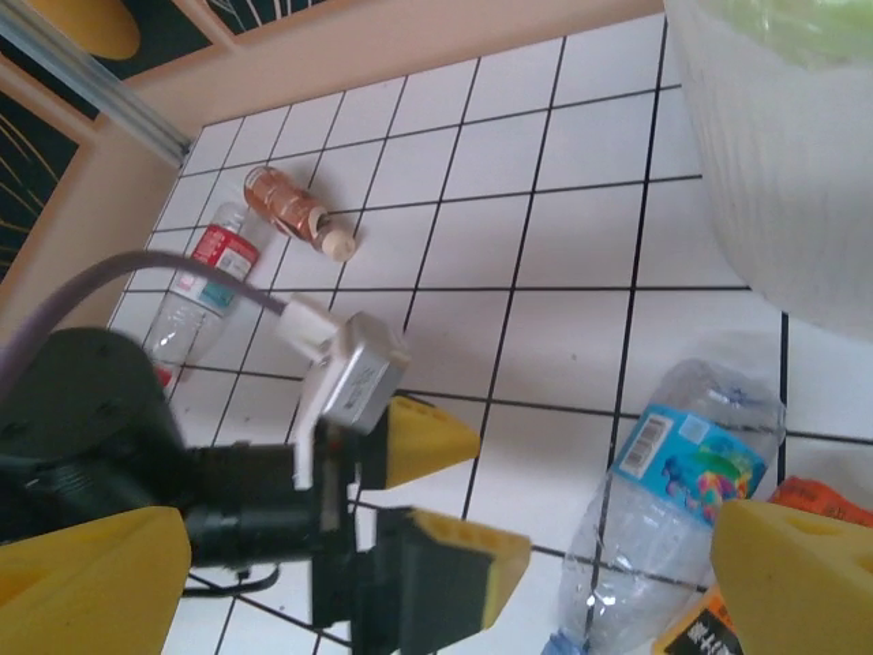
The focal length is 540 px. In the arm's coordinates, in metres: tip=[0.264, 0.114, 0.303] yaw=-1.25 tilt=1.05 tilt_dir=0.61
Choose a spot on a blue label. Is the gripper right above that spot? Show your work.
Blue label: at (677, 453)
Spot straight below the gripper: (664, 606)
Gap right in the picture ≈ 0.030 m
Gap up in the picture ≈ 0.070 m
Picture right, in the arm's axes = (cos(yaw), sin(yaw)) = (cos(-1.25), sin(-1.25)) = (0.315, -0.949)
Picture up, in the arm's axes = (-sin(yaw), cos(yaw)) = (0.949, 0.315)
Move = gap right · picture right + gap up · picture up = 0.030 · (0.315, -0.949) + 0.070 · (0.949, 0.315) = (0.076, -0.006) m
Goal = tip + move = (0.264, 0.114) + (0.076, -0.006) = (0.340, 0.108) m
Distance to move = √(0.076² + (-0.006)²) = 0.076 m
Lined up (within 0.02 m)? 0.076 ≥ 0.02, so no
